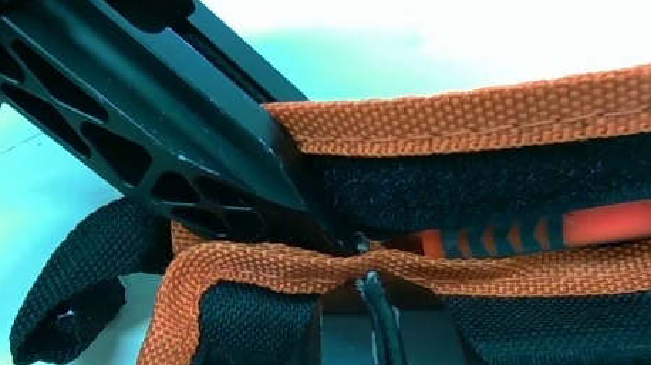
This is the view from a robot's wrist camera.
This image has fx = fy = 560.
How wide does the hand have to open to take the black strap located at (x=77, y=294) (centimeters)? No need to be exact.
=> 2 cm.
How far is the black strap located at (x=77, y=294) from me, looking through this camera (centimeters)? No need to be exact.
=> 11 cm.
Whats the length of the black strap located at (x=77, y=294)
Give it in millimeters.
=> 36 mm.
